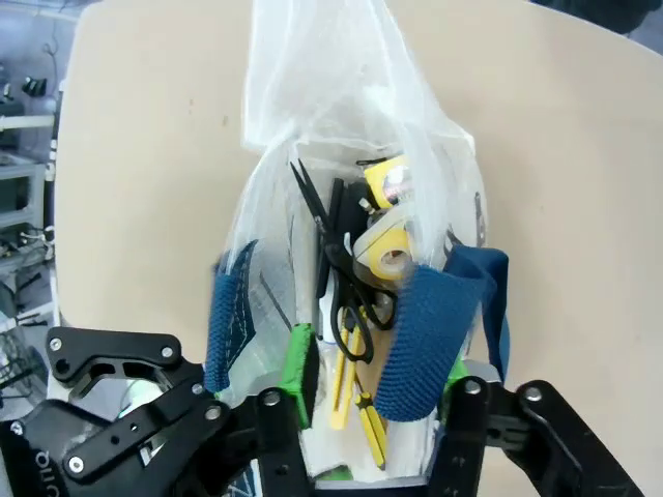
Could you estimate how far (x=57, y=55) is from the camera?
1.393m

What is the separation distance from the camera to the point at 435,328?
106mm

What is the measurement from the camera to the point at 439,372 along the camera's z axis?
4.11 inches

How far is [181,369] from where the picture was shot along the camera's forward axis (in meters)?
0.147

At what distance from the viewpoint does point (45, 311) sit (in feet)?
4.745

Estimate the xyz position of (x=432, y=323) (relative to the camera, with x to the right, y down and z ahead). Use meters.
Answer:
(0.028, 0.020, 0.107)

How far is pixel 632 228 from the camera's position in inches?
11.77

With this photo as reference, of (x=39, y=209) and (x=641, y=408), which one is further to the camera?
(x=39, y=209)

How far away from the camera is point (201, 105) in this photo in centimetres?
42.2

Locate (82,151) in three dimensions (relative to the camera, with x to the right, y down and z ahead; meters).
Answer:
(-0.402, -0.163, 0.483)

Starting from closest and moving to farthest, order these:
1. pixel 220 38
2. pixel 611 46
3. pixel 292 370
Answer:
1. pixel 292 370
2. pixel 611 46
3. pixel 220 38

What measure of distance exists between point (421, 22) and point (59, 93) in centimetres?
194.4

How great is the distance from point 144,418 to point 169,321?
40.3cm

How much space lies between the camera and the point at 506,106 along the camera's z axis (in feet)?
1.042

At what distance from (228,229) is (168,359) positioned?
30.7 cm

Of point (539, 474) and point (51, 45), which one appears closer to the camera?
point (539, 474)

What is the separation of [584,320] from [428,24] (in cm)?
34.4
